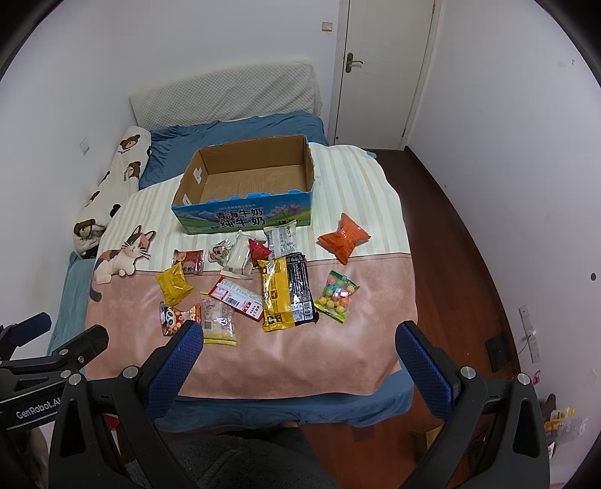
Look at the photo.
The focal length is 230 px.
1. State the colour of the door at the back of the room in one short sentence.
The door is white.
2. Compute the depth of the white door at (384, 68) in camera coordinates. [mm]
1390 mm
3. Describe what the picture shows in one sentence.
Two black gripper arms with blue pads reach toward a bed where assorted snack packets lie in front of an open cardboard box.
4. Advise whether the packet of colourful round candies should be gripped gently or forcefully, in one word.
Gently
